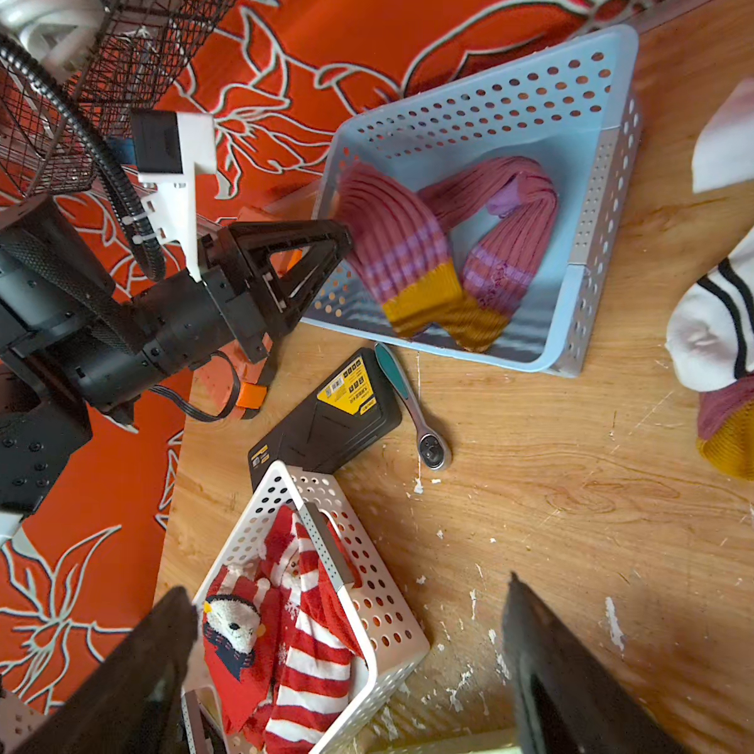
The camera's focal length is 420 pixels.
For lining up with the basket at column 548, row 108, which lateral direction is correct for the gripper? right
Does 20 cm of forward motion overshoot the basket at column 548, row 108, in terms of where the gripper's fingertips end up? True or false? false
